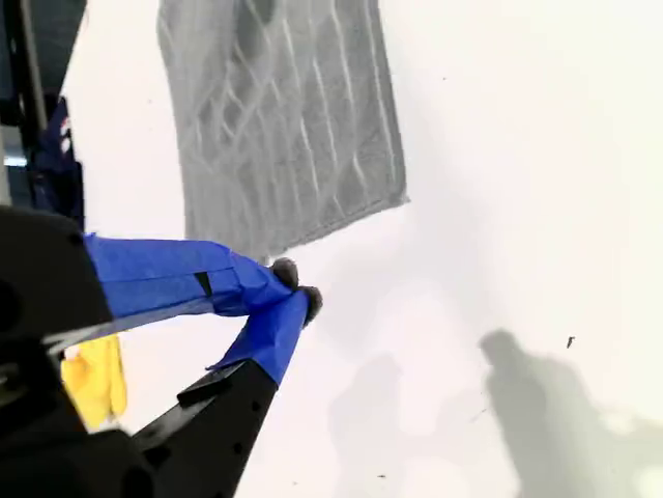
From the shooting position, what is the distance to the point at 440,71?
9.34 inches

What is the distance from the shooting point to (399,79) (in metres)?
0.252

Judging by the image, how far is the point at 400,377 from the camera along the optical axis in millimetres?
267

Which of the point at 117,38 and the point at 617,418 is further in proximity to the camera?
the point at 117,38

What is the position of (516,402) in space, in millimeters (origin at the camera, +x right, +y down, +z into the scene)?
(85, 72, 221)

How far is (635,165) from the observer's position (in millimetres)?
185

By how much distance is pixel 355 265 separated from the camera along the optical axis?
0.940 feet

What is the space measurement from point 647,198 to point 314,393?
0.227m

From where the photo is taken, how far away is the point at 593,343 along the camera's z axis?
0.646ft

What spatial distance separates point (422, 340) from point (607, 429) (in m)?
0.092

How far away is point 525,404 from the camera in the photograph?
0.714 feet

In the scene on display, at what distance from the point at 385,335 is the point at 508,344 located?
0.073 metres

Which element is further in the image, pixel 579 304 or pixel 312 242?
pixel 312 242

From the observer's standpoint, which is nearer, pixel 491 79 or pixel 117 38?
pixel 491 79

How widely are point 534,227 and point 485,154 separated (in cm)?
4.2

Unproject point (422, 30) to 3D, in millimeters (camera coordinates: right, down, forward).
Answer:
(44, -111, 241)

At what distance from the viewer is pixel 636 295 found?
18.6 cm

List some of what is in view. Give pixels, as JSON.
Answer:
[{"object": "towel", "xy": [281, 123]}]
